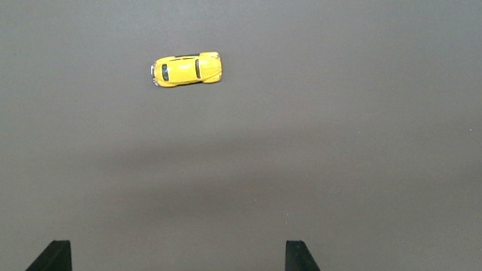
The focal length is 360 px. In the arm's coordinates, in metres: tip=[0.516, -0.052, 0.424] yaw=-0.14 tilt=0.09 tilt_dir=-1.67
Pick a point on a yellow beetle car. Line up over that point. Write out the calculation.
Yellow beetle car: at (196, 67)
Spot straight below the gripper: (195, 101)
Gap right in the image ≈ 0.003 m
Gap up in the image ≈ 0.055 m
Image right, in the arm's axes = (cos(yaw), sin(yaw)) = (cos(-0.14), sin(-0.14)) = (0.990, -0.140)
Image up, in the arm's axes = (-sin(yaw), cos(yaw)) = (0.140, 0.990)
Move = gap right · image right + gap up · image up = 0.003 · (0.990, -0.140) + 0.055 · (0.140, 0.990) = (0.011, 0.054) m
Target = tip + move = (0.516, -0.052) + (0.011, 0.054) = (0.527, 0.002) m
Distance to move = √(0.011² + 0.054²) = 0.055 m
Lined up to begin with (within 0.02 m)? 0.055 ≥ 0.02, so no
